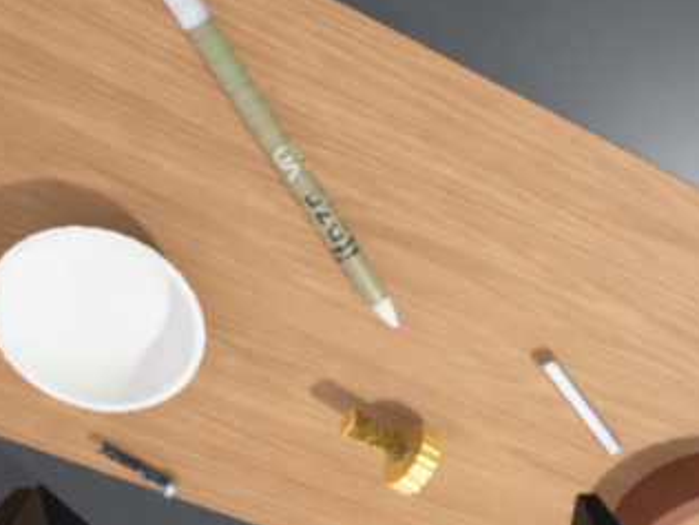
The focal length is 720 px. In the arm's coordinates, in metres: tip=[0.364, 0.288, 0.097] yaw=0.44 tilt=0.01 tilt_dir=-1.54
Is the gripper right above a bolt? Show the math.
Bolt: at (399, 453)
Where the gripper would land: (347, 175)
Offset right in the picture ~ 0.021 m
Offset up in the picture ~ -0.114 m
Picture right, in the arm's axes = (cos(yaw), sin(yaw)) = (cos(0.44), sin(0.44)) = (0.905, 0.426)
Picture up, in the arm's axes = (-sin(yaw), cos(yaw)) = (-0.426, 0.905)
Move = offset right * picture right + offset up * picture up = 0.021 * (0.905, 0.426) + (-0.114) * (-0.426, 0.905) = (0.068, -0.094) m
Target = tip + move = (0.364, 0.288) + (0.068, -0.094) = (0.432, 0.194) m
Length of the move = sqrt(0.068**2 + (-0.094)**2) = 0.116 m
Lined up (within 0.02 m)? 0.116 >= 0.02, so no
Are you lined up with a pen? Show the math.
Pen: at (275, 142)
Where the gripper would land: (347, 175)
Offset right in the picture ~ -0.024 m
Offset up in the picture ~ 0.015 m
Picture right, in the arm's axes = (cos(yaw), sin(yaw)) = (cos(0.44), sin(0.44)) = (0.905, 0.426)
Picture up, in the arm's axes = (-sin(yaw), cos(yaw)) = (-0.426, 0.905)
Move = offset right * picture right + offset up * picture up = -0.024 * (0.905, 0.426) + 0.015 * (-0.426, 0.905) = (-0.028, 0.003) m
Target = tip + move = (0.364, 0.288) + (-0.028, 0.003) = (0.336, 0.291) m
Length of the move = sqrt((-0.028)**2 + 0.003**2) = 0.028 m
Lined up (within 0.02 m)? 0.028 >= 0.02, so no
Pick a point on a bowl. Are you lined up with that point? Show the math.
Bowl: at (96, 317)
Where the gripper would land: (347, 175)
Offset right in the picture ~ -0.099 m
Offset up in the picture ~ -0.058 m
Picture right, in the arm's axes = (cos(yaw), sin(yaw)) = (cos(0.44), sin(0.44)) = (0.905, 0.426)
Picture up, in the arm's axes = (-sin(yaw), cos(yaw)) = (-0.426, 0.905)
Move = offset right * picture right + offset up * picture up = -0.099 * (0.905, 0.426) + (-0.058) * (-0.426, 0.905) = (-0.065, -0.095) m
Target = tip + move = (0.364, 0.288) + (-0.065, -0.095) = (0.299, 0.193) m
Length of the move = sqrt((-0.065)**2 + (-0.095)**2) = 0.115 m
Lined up (within 0.02 m)? 0.115 >= 0.02, so no
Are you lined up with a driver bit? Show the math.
Driver bit: at (580, 404)
Where the gripper would land: (347, 175)
Offset right in the picture ~ 0.096 m
Offset up in the picture ~ -0.096 m
Picture right, in the arm's axes = (cos(yaw), sin(yaw)) = (cos(0.44), sin(0.44)) = (0.905, 0.426)
Picture up, in the arm's axes = (-sin(yaw), cos(yaw)) = (-0.426, 0.905)
Move = offset right * picture right + offset up * picture up = 0.096 * (0.905, 0.426) + (-0.096) * (-0.426, 0.905) = (0.128, -0.046) m
Target = tip + move = (0.364, 0.288) + (0.128, -0.046) = (0.492, 0.242) m
Length of the move = sqrt(0.128**2 + (-0.046)**2) = 0.136 m
Lined up (within 0.02 m)? 0.136 >= 0.02, so no
